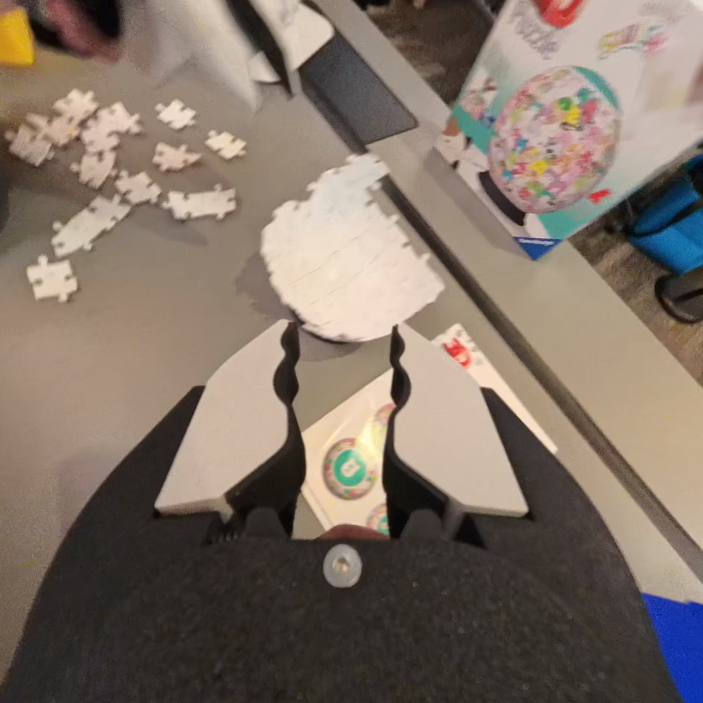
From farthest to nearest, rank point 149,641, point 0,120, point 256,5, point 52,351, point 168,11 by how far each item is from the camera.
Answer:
point 0,120 → point 52,351 → point 256,5 → point 168,11 → point 149,641

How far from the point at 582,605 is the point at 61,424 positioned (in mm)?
287

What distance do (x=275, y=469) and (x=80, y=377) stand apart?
0.238 metres

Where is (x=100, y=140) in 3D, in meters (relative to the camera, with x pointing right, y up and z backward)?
(-0.233, 0.197, -0.283)

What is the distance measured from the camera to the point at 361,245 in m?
0.261

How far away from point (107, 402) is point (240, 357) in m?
0.187

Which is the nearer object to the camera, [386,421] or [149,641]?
[149,641]

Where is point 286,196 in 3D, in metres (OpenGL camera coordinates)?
(-0.067, 0.159, -0.315)

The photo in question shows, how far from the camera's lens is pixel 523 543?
57 mm

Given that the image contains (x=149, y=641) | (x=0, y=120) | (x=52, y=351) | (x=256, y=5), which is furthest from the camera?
(x=0, y=120)

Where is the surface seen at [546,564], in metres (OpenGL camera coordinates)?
(0.033, -0.037, -0.054)

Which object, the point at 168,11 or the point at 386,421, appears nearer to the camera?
the point at 168,11

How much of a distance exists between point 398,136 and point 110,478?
446 millimetres

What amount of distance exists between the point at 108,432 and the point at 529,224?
441 millimetres

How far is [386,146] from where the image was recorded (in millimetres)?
373

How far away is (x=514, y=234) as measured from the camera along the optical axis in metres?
0.368

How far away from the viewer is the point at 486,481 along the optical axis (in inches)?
2.63

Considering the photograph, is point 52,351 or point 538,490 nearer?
point 538,490

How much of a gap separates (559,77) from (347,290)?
259 mm

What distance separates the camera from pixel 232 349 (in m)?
0.254

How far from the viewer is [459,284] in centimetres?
33.2

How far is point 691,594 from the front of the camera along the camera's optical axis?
0.278 metres

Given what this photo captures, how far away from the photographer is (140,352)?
23.7cm
